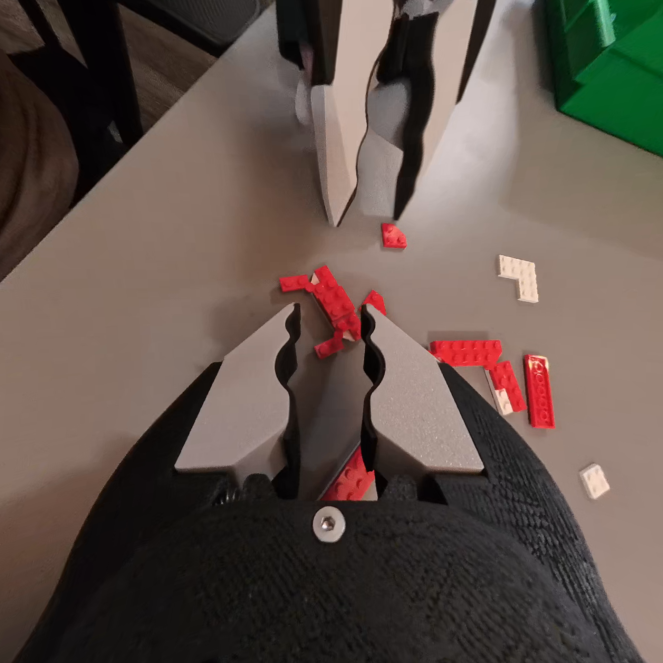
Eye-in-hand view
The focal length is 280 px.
(1) Please estimate how far pixel (23, 409) lies from pixel (25, 438). Answer in centimetres. Answer in a sentence.
Solution: The distance separating pixel (23, 409) and pixel (25, 438) is roughly 1.3 centimeters.
(2) How far away from the viewer does pixel (25, 438) sit? Answer in centimetres. Answer in a sentence.
Solution: Pixel (25, 438) has a depth from the camera of 11.9 centimeters.
(3) Could you estimate how far pixel (659, 182) is from the camera? Answer in centimetres. Answer in a sentence.
Solution: The distance between the lens and pixel (659, 182) is 29.2 centimeters.
(4) How far is pixel (274, 388) from me, looking through this camera? Answer in centimetres. Answer in a sentence.
Solution: From where the picture was taken, pixel (274, 388) is about 8.4 centimeters away.
(5) Would pixel (252, 366) be more than 3.8 centimeters from the camera in this shot?
Solution: Yes
(6) What margin of depth does pixel (397, 227) have over pixel (23, 409)? Answer in centimetres. Answer in a sentence.
Solution: In this image, pixel (397, 227) is behind pixel (23, 409) by roughly 7.0 centimeters.
